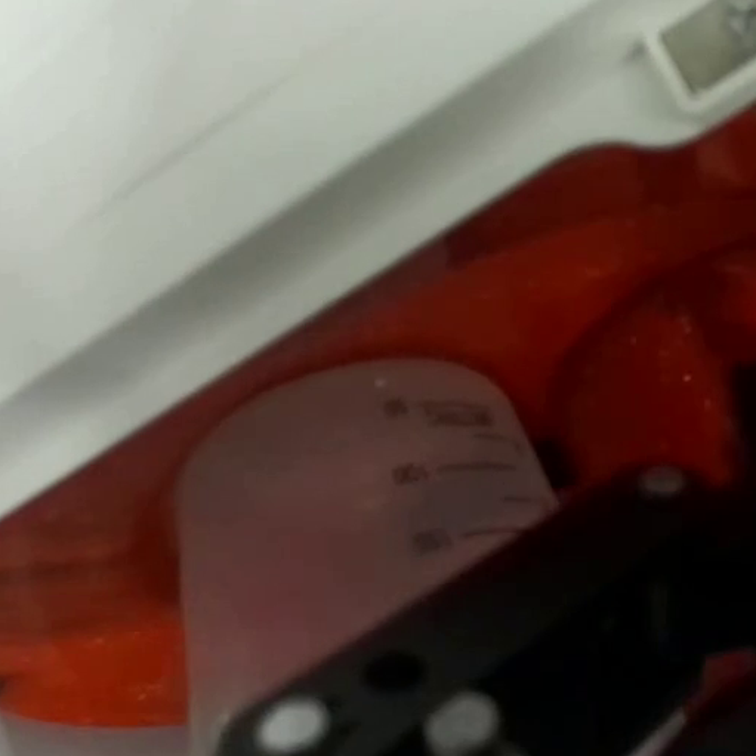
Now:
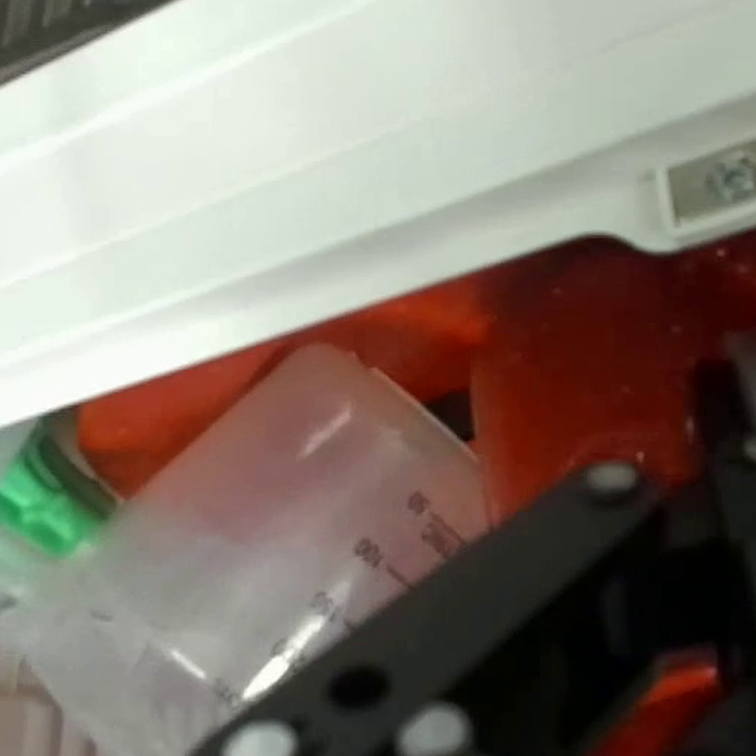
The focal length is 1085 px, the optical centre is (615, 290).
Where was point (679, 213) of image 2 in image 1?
[693, 83]
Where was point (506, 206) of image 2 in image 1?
[455, 137]
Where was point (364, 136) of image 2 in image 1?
[239, 101]
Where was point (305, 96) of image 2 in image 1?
[145, 78]
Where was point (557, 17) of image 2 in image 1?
out of view
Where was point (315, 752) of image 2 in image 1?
on the gripper
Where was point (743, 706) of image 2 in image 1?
on the gripper
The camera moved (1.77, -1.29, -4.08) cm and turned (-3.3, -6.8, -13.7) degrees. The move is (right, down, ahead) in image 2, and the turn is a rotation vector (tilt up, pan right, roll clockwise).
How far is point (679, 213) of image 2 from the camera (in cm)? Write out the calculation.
In image 1: (693, 83)
Lens distortion: small
Without the rotation = (693, 83) rotated by (3.3, 6.8, 13.7) degrees = (881, 54)
Parallax in x = 881 − 679 = 202 px
Pixels from centre = 881 − 615 = 266 px
Depth = (focal length × move right − pixels from centre × move ahead) / parallax = (1085 × 1.77 − 266 × (-4.08)) / 202 = (1920.45 − (-1085.28)) / 202 = 3005.73 / 202 = 14.9 cm
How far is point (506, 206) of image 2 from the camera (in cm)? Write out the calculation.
In image 1: (455, 137)
Lens distortion: small
Without the rotation = (455, 137) rotated by (3.3, 6.8, 13.7) degrees = (631, 56)
Parallax in y = 56 − 206 = -150 px
Pixels from centre = 56 − 290 = -234 px
Depth = (focal length × move down − pixels from centre × move ahead) / parallax = (1085 × (-1.29) − (-234) × (-4.08)) / (-150) = (-1399.65 − 954.72) / (-150) = -2354.37 / (-150) = 15.7 cm
